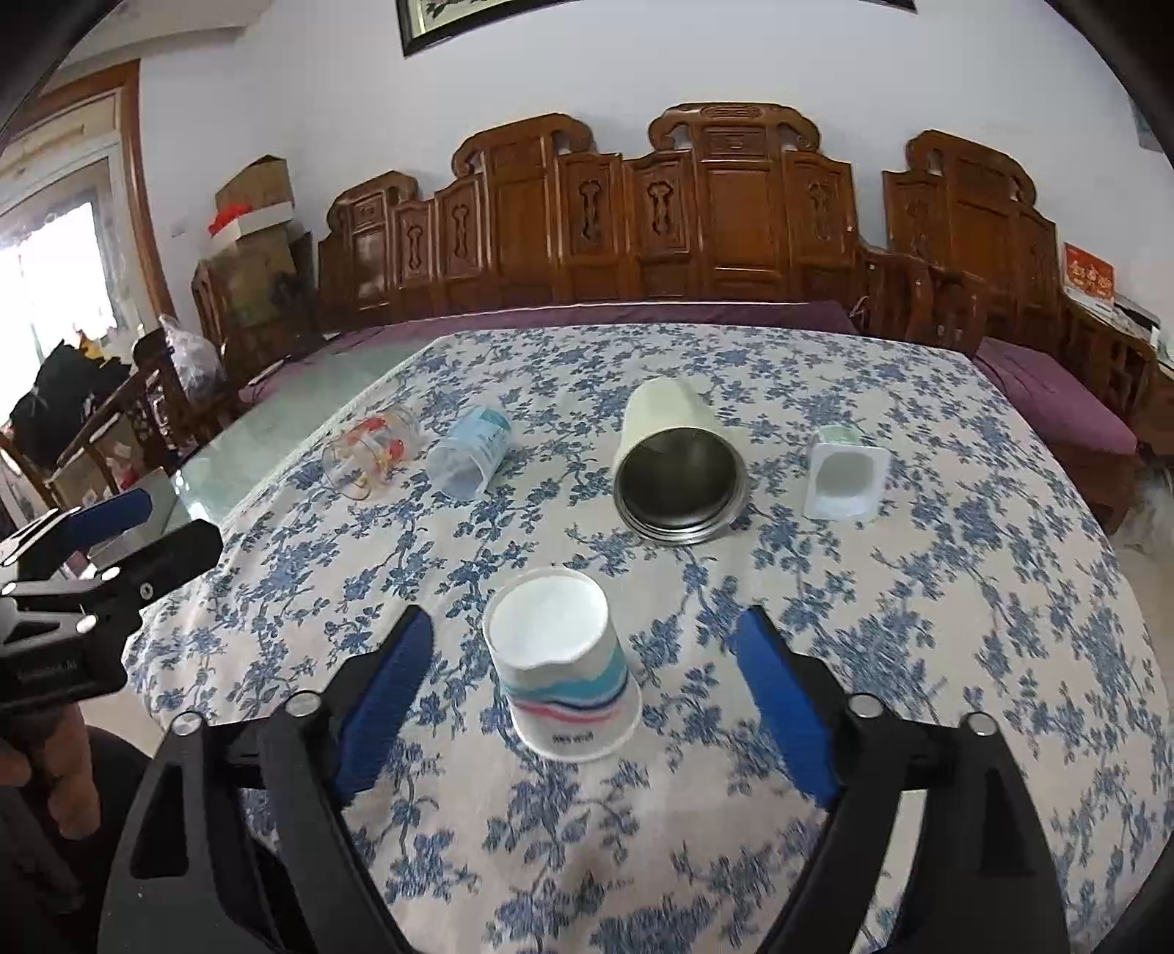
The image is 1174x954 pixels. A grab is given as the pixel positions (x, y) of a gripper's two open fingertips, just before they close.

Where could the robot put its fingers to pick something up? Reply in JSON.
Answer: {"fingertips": [[421, 469], [511, 462]]}

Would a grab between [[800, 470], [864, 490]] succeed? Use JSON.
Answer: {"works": false, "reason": "finger_hits_object"}

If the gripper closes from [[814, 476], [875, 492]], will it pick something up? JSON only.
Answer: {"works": false, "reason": "too_narrow"}

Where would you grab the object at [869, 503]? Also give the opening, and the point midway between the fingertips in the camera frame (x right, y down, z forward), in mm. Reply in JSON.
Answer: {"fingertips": [[799, 475], [889, 493]], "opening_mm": 75, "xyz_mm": [194, -8, 298]}

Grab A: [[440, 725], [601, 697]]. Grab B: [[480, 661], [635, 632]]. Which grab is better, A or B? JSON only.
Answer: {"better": "B", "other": "finger_hits_object"}

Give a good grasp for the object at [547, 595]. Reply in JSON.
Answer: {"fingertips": [[480, 685], [635, 632]]}

